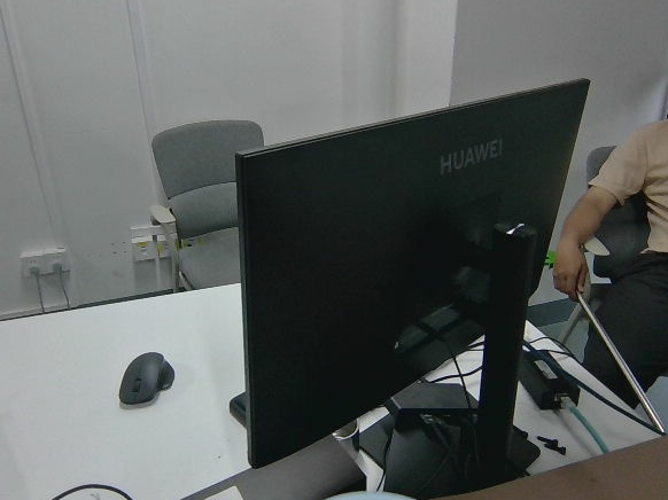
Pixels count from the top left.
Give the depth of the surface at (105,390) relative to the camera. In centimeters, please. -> About 82.2 cm
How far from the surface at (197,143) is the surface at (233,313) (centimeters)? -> About 118.5 cm
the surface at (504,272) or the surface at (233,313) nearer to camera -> The surface at (504,272)
